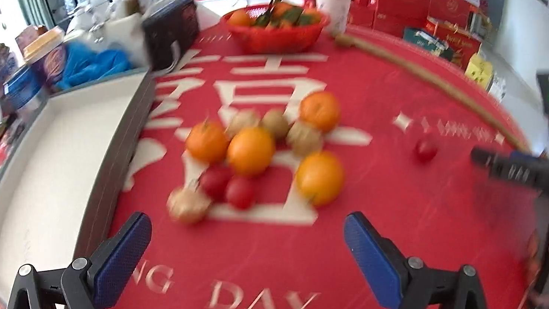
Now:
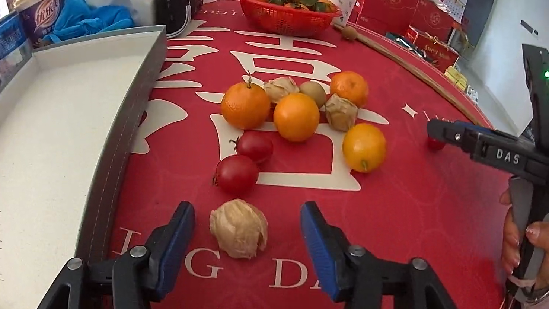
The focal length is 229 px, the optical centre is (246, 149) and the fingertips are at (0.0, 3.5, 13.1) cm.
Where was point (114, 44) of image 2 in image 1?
[111, 88]
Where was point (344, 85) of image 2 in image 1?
[309, 109]
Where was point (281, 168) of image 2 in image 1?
[236, 201]
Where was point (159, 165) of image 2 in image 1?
[140, 200]
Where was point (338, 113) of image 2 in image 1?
[297, 142]
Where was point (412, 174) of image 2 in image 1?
[389, 198]
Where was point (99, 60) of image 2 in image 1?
[103, 102]
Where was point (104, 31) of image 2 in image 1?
[103, 76]
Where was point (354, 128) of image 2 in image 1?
[308, 159]
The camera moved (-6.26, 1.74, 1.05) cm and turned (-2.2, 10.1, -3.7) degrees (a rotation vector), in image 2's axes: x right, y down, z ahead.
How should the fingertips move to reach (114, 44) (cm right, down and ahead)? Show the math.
In image 1: (111, 88)
Lens distortion: large, but it has little effect on this depth
Without the rotation = (111, 88) rotated by (2.2, -10.1, 3.7) degrees = (53, 58)
Disparity in x = 53 - 114 = -61 px
Pixels from centre = 53 - 246 = -193 px
Depth = (focal length × move right - pixels from centre × move ahead) / disparity = (229 × (-6.26) - (-193) × 1.05) / (-61) = (-1433.54 - (-202.65)) / (-61) = -1230.89 / (-61) = 20.2 cm
Right of the camera ≈ -14.5 cm
Down from the camera ≈ -11.5 cm
Offset = (right, down, depth) - fingertips = (-14.5, -11.5, 20.2) - (0.0, 3.5, 13.1) = (-14.5, -15.0, 7.1) cm
Between the fingers? no
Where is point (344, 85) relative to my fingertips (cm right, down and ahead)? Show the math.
In image 1: (309, 109)
Lens distortion: too large to triangulate
Depth ≈ 18.0 cm
Right of the camera ≈ 8.4 cm
Down from the camera ≈ -5.5 cm
Offset = (right, down, depth) - fingertips = (8.4, -5.5, 18.0) - (0.0, 3.5, 13.1) = (8.4, -9.0, 4.9) cm
Between the fingers? no
